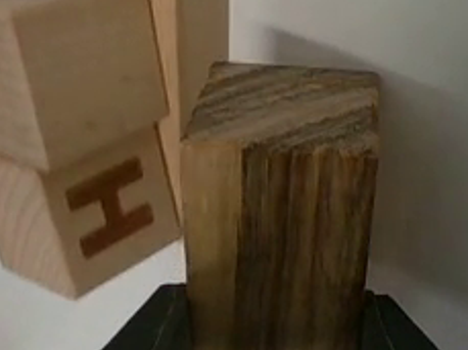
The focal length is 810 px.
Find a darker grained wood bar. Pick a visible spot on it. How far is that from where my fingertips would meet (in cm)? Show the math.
Where the fingertips would meet: pixel (273, 313), depth ~ 14.9 cm
Darker grained wood bar: pixel (281, 144), depth ~ 12.1 cm
Forward = object depth - fingertip depth = 12.1 - 14.9 = -2.8 cm
Right of the fingertips ~ 0.2 cm
Down from the fingertips ~ -2.9 cm
Total distance = sqrt(forward**2 + right**2 + down**2) = sqrt((-2.8)**2 + 0.2**2 + (-2.9)**2) = 4.0 cm
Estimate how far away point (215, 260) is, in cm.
13.2
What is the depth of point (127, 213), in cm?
16.4
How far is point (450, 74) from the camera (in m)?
0.129
